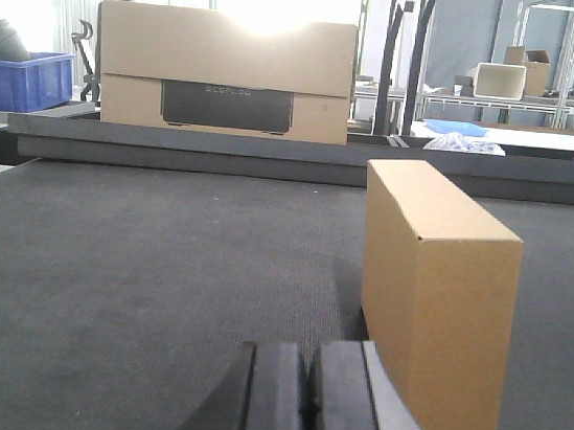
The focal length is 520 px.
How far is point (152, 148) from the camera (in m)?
0.987
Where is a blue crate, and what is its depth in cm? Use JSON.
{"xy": [24, 83], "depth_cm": 156.1}
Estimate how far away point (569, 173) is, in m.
1.000
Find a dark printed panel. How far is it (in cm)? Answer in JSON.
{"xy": [226, 89], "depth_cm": 98.2}
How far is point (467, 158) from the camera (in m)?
0.994
